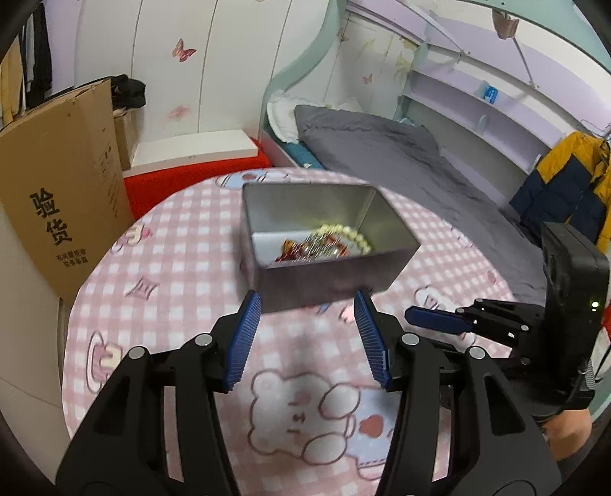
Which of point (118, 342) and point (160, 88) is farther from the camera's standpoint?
point (160, 88)

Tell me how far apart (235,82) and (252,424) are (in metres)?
1.378

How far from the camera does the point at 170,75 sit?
0.834 metres

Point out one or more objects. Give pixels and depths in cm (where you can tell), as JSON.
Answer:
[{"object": "cardboard box", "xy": [57, 183]}, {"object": "grey bed", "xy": [401, 160], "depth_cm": 106.8}, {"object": "pearl bracelet", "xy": [346, 234]}, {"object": "grey metal tin", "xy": [328, 281], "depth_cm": 17.6}, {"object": "round pink checked table", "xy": [183, 267], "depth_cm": 19.7}, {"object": "red bench", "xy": [199, 179]}]

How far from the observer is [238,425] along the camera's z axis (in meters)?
0.115

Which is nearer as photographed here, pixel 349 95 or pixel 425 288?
pixel 425 288

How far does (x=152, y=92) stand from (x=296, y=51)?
32.14 inches

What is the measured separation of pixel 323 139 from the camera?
102.7cm

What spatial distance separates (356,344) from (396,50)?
1902 millimetres

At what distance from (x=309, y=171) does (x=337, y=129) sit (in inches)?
36.01

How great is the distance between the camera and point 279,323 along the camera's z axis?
0.598ft

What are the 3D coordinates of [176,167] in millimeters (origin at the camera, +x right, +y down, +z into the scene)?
(-597, -307, 926)

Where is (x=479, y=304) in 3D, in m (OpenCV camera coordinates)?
(0.149, 0.060, 0.158)

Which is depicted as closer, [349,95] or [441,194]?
[441,194]

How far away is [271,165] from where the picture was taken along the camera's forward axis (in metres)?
1.169

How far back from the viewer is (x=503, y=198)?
1113mm

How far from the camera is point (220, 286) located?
0.193 m

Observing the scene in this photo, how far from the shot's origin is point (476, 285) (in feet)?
0.865
